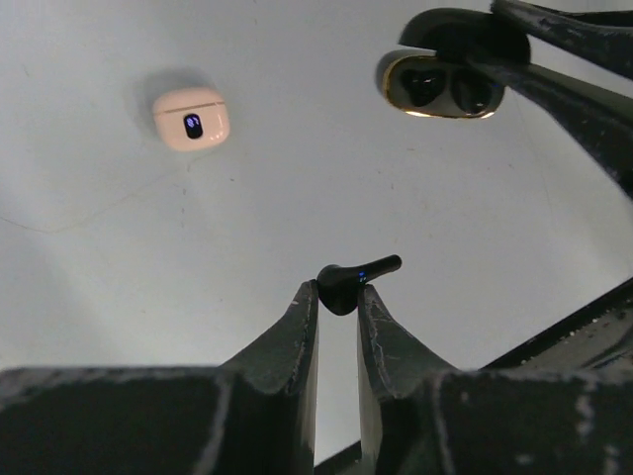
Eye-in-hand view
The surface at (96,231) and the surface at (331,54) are 238 mm apart.
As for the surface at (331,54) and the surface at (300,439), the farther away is the surface at (331,54).
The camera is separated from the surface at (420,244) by 403 mm.
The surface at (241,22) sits 341 mm from the camera.
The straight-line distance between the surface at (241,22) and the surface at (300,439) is 345 mm.
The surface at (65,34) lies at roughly 320 mm from the camera.
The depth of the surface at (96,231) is 346 mm.
